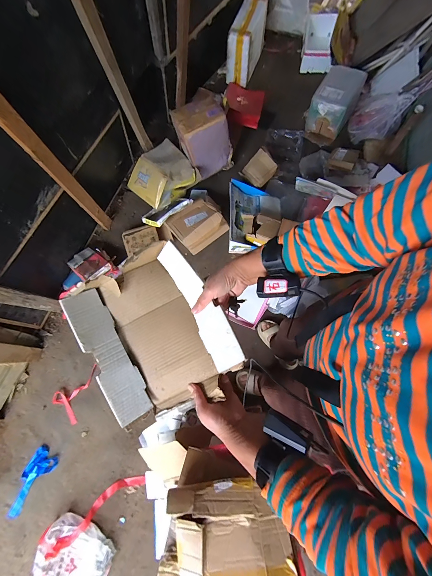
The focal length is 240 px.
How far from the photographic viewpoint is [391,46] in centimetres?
157.5

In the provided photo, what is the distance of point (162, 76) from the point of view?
140.2cm

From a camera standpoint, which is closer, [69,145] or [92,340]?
[92,340]

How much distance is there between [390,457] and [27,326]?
1.490 metres

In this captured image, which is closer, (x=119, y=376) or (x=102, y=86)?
(x=119, y=376)

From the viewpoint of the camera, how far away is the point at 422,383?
0.183 metres

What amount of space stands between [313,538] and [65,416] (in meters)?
1.277

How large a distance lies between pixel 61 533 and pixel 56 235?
4.344ft

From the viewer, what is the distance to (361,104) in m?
1.470

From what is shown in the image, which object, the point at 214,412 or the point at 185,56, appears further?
the point at 185,56

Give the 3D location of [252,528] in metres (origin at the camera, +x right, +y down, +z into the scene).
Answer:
(0.109, 0.714, 0.713)

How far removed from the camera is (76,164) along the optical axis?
1.131 metres

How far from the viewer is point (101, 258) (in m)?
1.313

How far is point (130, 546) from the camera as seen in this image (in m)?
1.052

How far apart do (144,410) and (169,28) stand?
1772 mm

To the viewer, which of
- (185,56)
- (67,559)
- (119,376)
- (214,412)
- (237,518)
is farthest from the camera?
(185,56)

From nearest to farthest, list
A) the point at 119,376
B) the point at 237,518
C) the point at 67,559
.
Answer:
the point at 119,376 → the point at 237,518 → the point at 67,559

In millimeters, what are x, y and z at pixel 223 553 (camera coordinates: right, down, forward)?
(21, 773, 702)

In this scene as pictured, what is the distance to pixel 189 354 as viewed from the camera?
1.582ft

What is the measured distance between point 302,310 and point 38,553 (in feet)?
4.927

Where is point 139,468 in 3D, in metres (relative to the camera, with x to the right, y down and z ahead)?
(-0.364, 0.855, 1.142)

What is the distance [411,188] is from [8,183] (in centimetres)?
119.8

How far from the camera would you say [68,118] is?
102.7 centimetres
